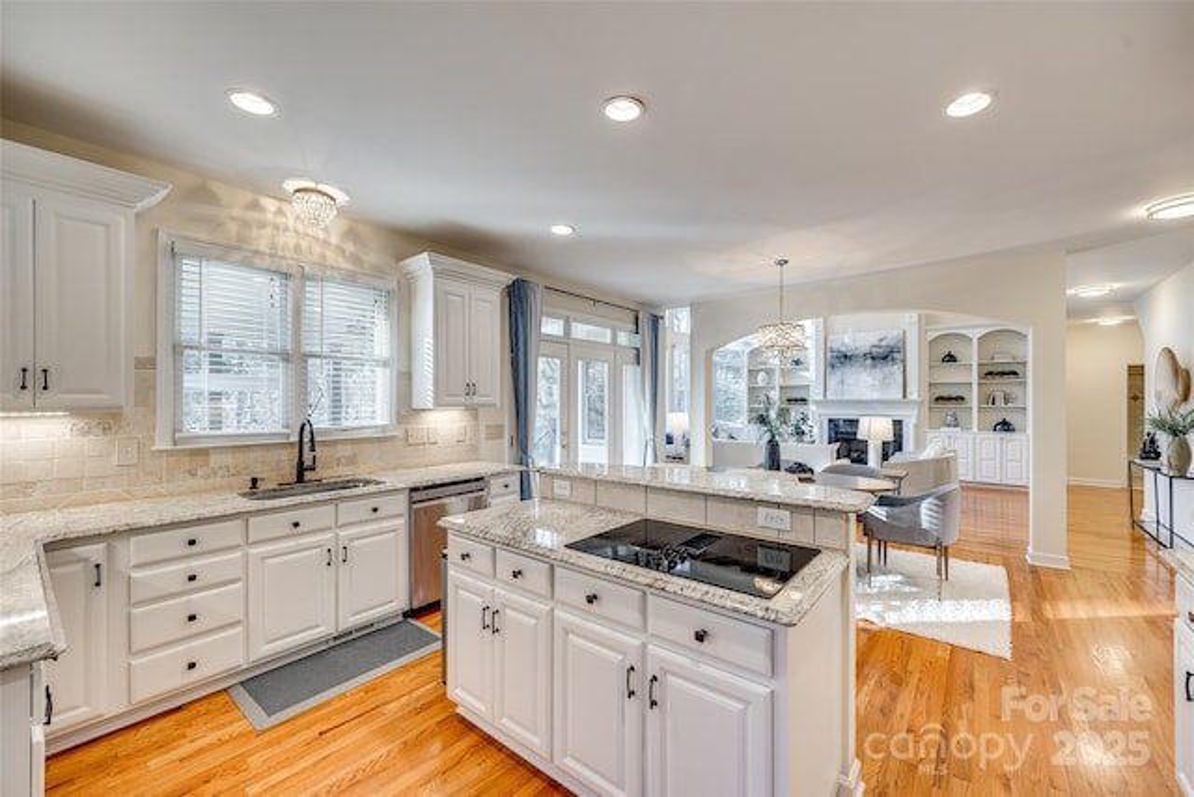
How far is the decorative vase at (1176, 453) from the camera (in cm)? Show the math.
Opposite edges: (1180, 436), (1180, 476)
Real span ≈ 37.0 cm
Span in the image = 476 - 436 = 40 px
Focal length ≈ 520 px
Depth = focal length · real span / span in the image = 520 · 37.0 / 40 = 481.0 cm
